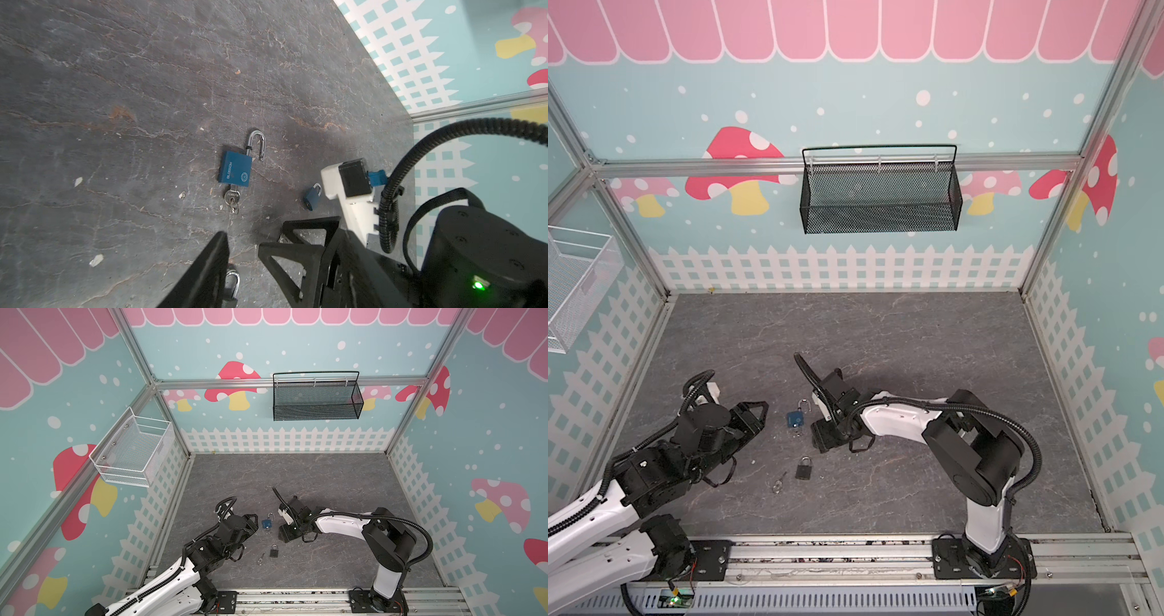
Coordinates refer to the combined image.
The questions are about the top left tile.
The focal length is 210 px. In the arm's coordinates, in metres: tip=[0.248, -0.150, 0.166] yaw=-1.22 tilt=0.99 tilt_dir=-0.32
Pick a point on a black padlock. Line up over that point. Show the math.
Black padlock: pixel (233, 282)
Going straight down, the gripper lands at: (168, 211)
Error right in the image ≈ 0.076 m
Error up in the image ≈ -0.077 m
Image right, in the arm's axes = (cos(yaw), sin(yaw)) = (cos(-1.22), sin(-1.22)) = (0.344, -0.939)
Image up, in the arm's axes = (-sin(yaw), cos(yaw)) = (0.939, 0.344)
Move = error right × image right + error up × image up = 0.076 × (0.344, -0.939) + (-0.077) × (0.939, 0.344) = (-0.046, -0.098) m
Target = tip + move = (0.248, -0.150) + (-0.046, -0.098) = (0.202, -0.248) m
Length of the move = √((-0.046)² + (-0.098)²) = 0.108 m
Lined up already (within 0.02 m)? 0.108 ≥ 0.02, so no
